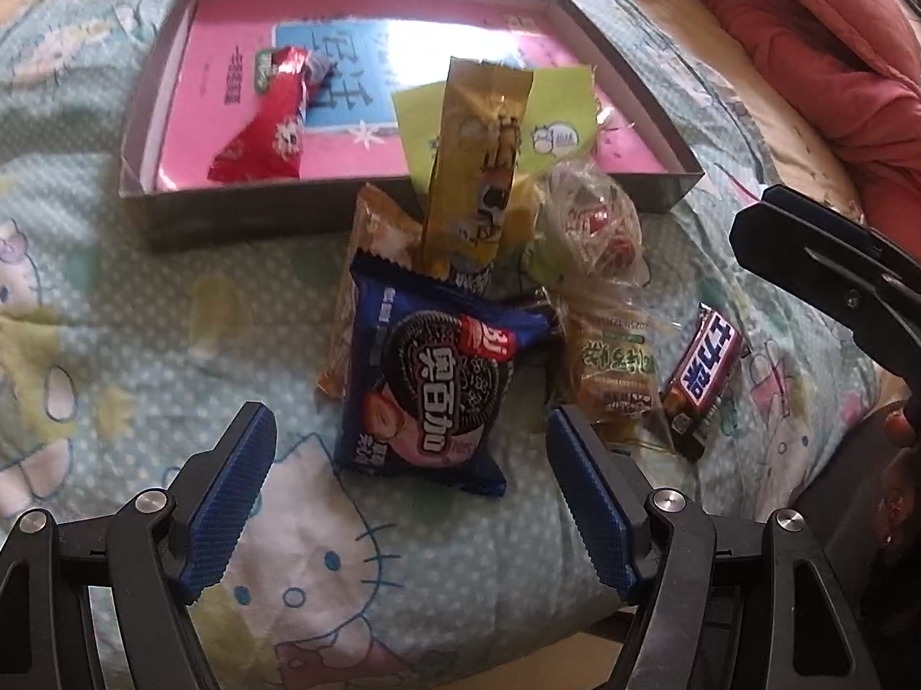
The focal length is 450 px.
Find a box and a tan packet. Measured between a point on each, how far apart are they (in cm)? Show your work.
Box: pixel (195, 83), depth ≈ 21.4 cm
Tan packet: pixel (483, 109), depth ≈ 12.7 cm
Gap in the image plane ≈ 15.8 cm
Depth gap = 21.4 - 12.7 = 8.7 cm
Total distance = √(gap in the image plane² + depth gap²) = √(15.8² + 8.7²) = 18.0 cm
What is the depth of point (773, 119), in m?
0.395
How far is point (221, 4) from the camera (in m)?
0.253
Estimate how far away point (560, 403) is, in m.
0.166
